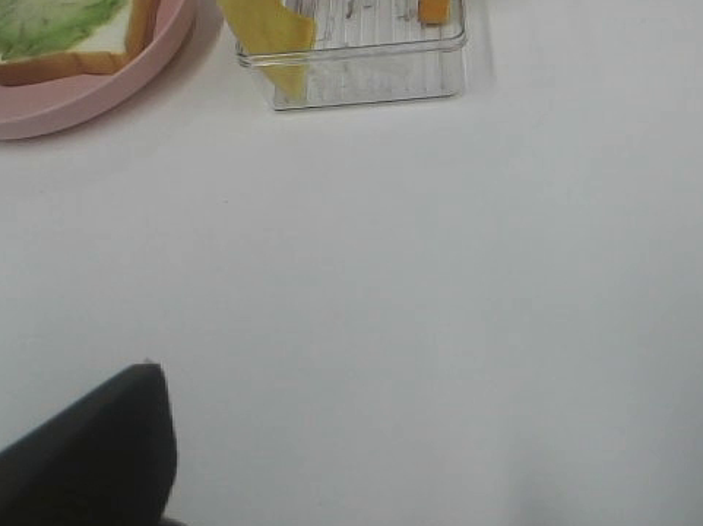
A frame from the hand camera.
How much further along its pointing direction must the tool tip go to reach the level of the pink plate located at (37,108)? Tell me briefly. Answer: Approx. 0.359 m.
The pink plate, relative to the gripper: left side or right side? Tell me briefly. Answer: For the pink plate, it's left.
